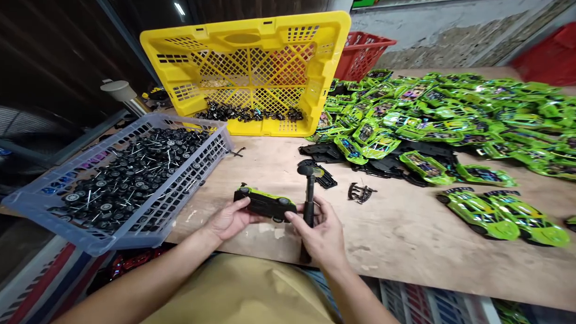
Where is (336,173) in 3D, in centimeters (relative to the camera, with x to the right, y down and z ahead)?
(13.0, 4.2, 45.3)

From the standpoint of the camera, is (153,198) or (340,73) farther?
(340,73)

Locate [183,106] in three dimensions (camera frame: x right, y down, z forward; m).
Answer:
(-0.348, -0.252, 0.424)

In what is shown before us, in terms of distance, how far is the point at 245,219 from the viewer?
30.4cm

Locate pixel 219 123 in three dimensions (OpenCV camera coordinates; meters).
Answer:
(-0.190, -0.142, 0.373)

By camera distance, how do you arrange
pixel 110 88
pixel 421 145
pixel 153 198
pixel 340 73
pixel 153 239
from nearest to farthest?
pixel 153 198 → pixel 153 239 → pixel 110 88 → pixel 421 145 → pixel 340 73

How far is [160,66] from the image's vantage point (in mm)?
325

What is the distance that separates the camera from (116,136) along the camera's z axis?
0.31 meters

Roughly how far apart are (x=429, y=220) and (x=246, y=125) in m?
0.60

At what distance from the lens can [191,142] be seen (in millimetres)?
390

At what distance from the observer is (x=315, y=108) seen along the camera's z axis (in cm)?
45.5

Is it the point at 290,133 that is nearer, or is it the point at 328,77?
the point at 328,77

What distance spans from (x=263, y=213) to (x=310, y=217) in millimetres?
88

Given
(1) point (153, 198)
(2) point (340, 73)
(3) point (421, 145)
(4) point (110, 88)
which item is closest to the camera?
(1) point (153, 198)

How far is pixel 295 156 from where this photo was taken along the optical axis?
0.48m

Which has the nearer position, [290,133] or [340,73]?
[290,133]

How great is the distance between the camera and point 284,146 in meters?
0.51

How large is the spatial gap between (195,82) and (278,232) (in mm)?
692

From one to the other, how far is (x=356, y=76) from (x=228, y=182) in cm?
87.8

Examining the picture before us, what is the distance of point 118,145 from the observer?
1.074 feet

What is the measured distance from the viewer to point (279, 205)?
0.868 feet

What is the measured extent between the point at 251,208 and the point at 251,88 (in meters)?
0.55

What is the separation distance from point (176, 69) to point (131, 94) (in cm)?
17.3
